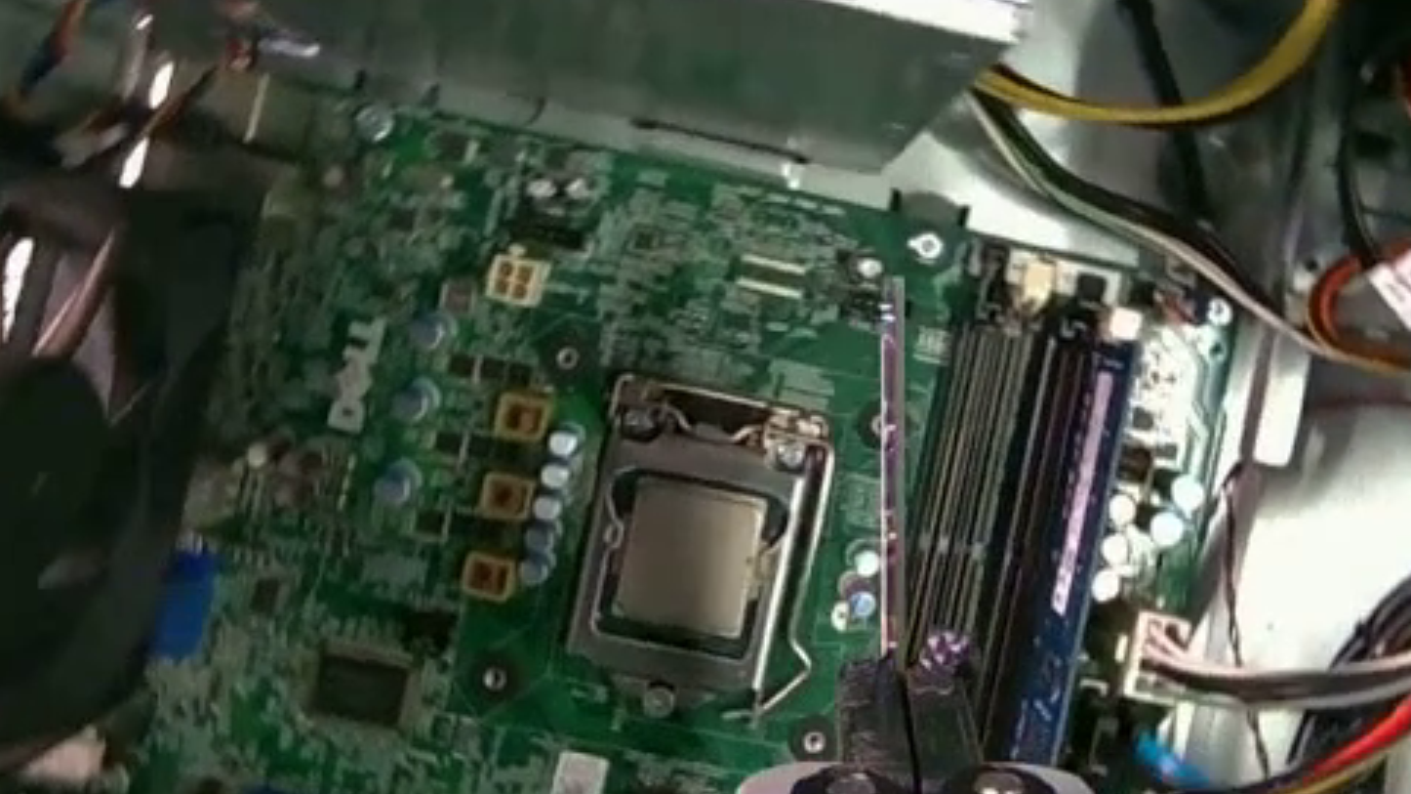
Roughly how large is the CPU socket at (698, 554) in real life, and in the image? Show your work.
True size ~ 6.7 cm
Opposite edges: (672, 687), (730, 397)
Size in pixels = sqrt((730 - 672)**2 + (687 - 397)**2) = 296 px
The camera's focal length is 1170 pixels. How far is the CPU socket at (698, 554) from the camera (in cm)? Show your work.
Distance from the camera = focal length * true size / size in pixels = 1170 * 6.7 / 296 = 26.5 cm
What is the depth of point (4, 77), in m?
0.183
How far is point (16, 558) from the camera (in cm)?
16.7
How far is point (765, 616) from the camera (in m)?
0.263
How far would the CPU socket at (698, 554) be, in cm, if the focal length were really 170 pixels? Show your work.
Distance from the camera = focal length * true size / size in pixels = 170 * 6.7 / 296 = 3.8 cm
